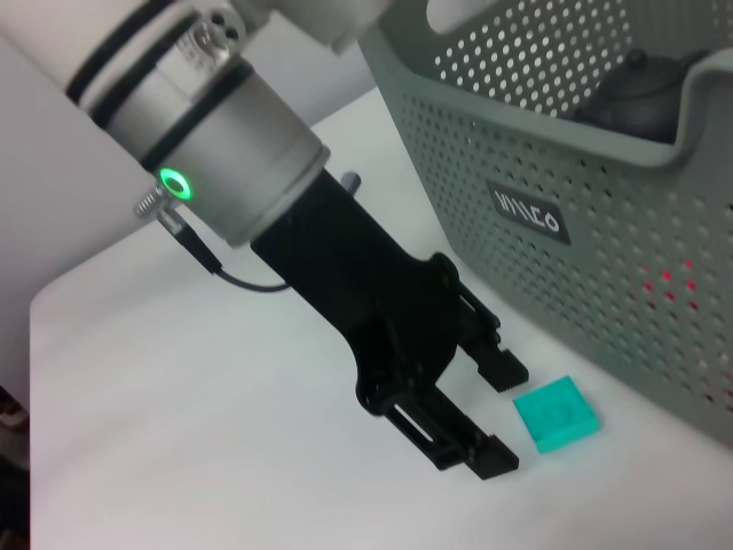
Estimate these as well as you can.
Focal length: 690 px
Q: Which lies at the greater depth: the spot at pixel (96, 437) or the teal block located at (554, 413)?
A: the spot at pixel (96, 437)
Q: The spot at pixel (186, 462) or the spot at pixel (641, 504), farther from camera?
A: the spot at pixel (186, 462)
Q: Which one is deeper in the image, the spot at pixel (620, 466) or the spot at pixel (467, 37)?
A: the spot at pixel (467, 37)
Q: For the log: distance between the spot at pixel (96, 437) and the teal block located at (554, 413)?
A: 32.5 centimeters
